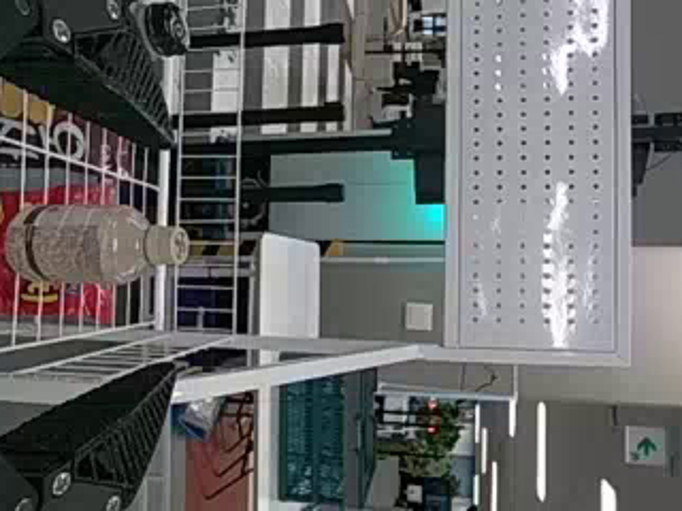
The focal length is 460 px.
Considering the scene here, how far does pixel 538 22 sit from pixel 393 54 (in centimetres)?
679.2

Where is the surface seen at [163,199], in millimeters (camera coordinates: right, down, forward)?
(-211, -67, 555)

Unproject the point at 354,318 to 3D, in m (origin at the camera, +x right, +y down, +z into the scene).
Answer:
(0.068, 0.299, 2.208)

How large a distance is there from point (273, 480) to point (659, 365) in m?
1.651

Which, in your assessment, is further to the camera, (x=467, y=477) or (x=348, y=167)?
(x=467, y=477)

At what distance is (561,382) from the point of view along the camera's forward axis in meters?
1.995

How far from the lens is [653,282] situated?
6.293ft

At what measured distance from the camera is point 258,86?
3250mm

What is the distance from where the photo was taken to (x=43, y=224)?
33.9cm

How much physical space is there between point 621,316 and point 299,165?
206.7 centimetres

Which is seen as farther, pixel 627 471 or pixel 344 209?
pixel 627 471

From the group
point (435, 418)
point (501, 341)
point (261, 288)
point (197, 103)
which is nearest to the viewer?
point (501, 341)

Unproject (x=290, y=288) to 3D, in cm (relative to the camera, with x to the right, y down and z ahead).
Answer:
(-15.5, 10.3, 145.2)

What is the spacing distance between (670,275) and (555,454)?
162.1 cm

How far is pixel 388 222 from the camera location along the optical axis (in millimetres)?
2232

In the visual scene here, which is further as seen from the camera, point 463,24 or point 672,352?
point 672,352

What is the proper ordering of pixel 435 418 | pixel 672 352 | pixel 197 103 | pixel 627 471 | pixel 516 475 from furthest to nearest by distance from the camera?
pixel 435 418, pixel 516 475, pixel 627 471, pixel 197 103, pixel 672 352

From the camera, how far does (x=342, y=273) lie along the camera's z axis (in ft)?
7.340

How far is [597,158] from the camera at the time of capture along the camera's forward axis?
1.584 ft

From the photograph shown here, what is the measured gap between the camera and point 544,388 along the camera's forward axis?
2.011 meters

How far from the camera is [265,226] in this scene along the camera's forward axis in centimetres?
237.3

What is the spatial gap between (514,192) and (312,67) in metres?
4.478

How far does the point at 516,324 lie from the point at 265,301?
2.821 feet
